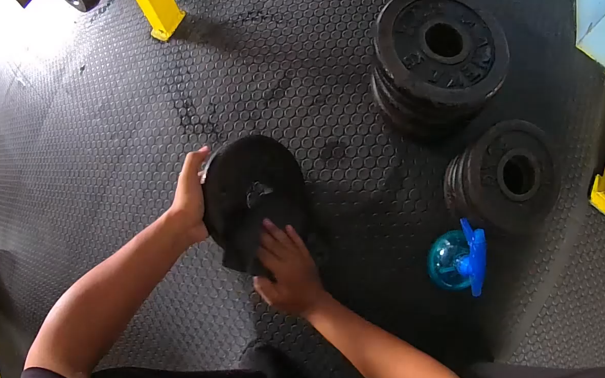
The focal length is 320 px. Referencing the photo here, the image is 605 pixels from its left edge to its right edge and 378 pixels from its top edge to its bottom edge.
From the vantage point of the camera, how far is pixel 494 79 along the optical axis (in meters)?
0.33

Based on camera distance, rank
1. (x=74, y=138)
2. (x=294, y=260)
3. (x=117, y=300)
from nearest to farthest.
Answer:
(x=117, y=300) < (x=294, y=260) < (x=74, y=138)

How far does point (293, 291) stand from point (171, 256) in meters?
0.18

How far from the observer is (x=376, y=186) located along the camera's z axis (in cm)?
53.6

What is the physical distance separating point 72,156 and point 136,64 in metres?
0.31

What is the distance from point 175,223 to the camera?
1.199 ft

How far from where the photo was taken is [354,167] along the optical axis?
545 mm

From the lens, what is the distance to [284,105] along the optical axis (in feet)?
1.89

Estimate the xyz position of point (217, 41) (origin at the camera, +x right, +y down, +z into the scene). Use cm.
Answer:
(-18.6, -31.5, 61.1)

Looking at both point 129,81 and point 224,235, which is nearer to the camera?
point 224,235

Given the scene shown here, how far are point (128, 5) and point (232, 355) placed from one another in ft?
3.03

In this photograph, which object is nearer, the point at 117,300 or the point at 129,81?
the point at 117,300

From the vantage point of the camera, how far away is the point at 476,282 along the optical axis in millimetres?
356

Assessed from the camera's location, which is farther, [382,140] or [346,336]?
[382,140]

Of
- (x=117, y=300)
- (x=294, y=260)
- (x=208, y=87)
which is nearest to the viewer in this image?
(x=117, y=300)

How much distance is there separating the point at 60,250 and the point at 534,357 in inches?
45.92

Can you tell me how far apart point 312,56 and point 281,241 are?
351 mm

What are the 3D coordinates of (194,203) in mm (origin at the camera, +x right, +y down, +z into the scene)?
(-140, 21, 392)

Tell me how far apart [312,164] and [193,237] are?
0.26 metres

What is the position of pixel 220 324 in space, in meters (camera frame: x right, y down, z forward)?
(-0.162, 0.276, 0.580)

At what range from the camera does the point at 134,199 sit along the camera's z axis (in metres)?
0.63

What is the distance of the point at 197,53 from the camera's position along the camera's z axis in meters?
0.62

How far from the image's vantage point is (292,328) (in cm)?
54.9
